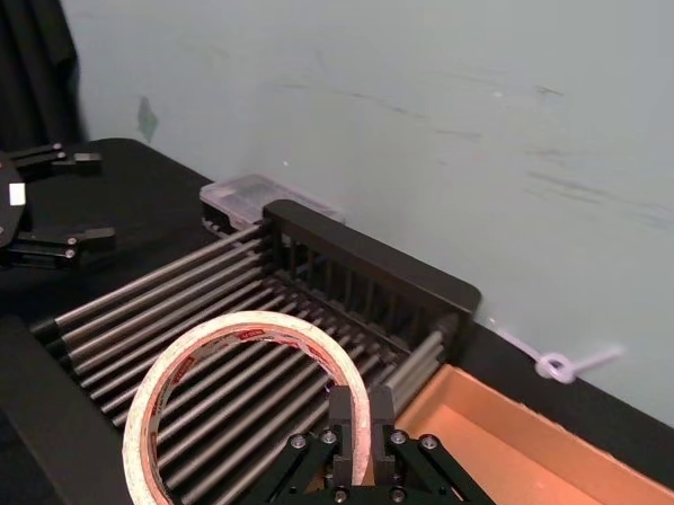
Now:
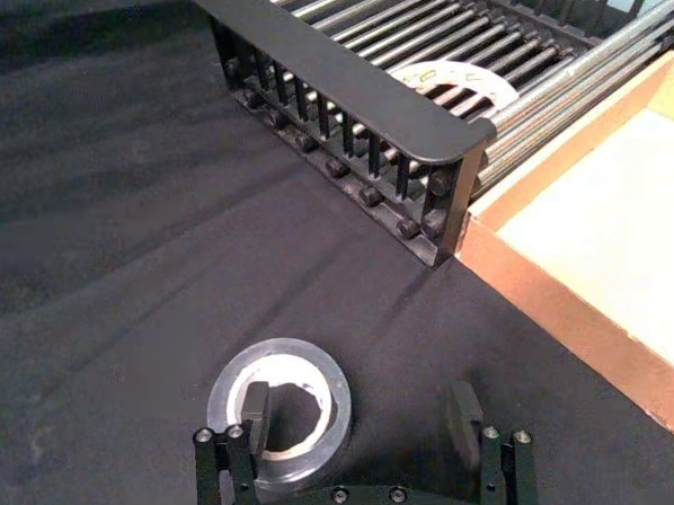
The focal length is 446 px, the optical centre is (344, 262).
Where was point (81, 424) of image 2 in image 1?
out of view
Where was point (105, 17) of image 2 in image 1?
out of view
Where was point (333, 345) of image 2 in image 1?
out of view
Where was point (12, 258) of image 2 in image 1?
out of view
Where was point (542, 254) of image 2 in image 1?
out of view
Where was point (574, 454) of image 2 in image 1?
out of view
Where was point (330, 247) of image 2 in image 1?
out of view
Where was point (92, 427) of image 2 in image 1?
out of view
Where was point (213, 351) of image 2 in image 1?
out of view
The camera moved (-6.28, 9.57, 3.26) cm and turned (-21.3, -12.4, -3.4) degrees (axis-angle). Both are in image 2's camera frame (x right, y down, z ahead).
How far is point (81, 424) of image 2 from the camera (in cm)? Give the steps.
Match in image 1: out of view, so can't triangulate
Estimated depth: about 20.5 cm
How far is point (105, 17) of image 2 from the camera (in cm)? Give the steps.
Match in image 1: out of view, so can't triangulate
Estimated depth: about 42.4 cm
